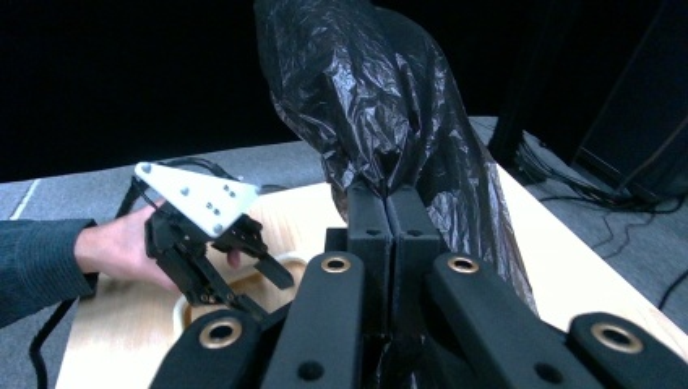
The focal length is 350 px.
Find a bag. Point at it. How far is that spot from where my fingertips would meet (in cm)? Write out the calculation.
Where the fingertips would meet: pixel (371, 214), depth ~ 11.2 cm
Bag: pixel (382, 106), depth ~ 11.2 cm
Ahead = object depth - fingertip depth = 11.2 - 11.2 = 0.0 cm
Right of the fingertips ~ 0.4 cm
Down from the fingertips ~ -3.5 cm
Distance = sqrt(ahead**2 + right**2 + down**2) = sqrt(0.0**2 + 0.4**2 + (-3.5)**2) = 3.5 cm
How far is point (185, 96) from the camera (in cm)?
108.6
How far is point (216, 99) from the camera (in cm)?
112.2
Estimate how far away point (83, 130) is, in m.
1.068
